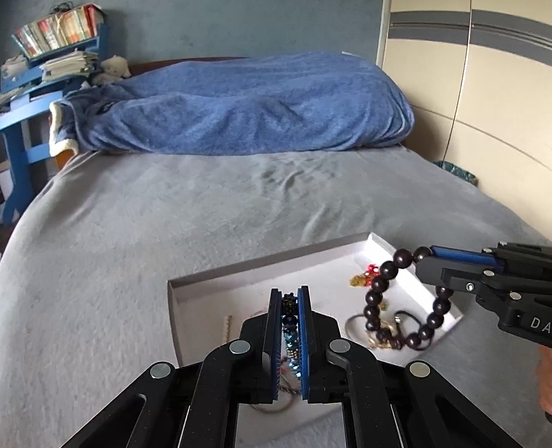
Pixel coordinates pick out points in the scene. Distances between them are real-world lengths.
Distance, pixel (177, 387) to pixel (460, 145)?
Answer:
About 1.631 metres.
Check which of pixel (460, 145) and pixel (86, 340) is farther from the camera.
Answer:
Pixel (460, 145).
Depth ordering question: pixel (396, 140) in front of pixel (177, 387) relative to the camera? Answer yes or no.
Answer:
No.
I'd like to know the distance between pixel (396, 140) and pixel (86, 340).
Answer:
About 1.103 metres.
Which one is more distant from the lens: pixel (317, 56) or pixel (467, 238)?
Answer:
Pixel (317, 56).
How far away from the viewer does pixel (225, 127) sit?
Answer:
About 0.794 metres.
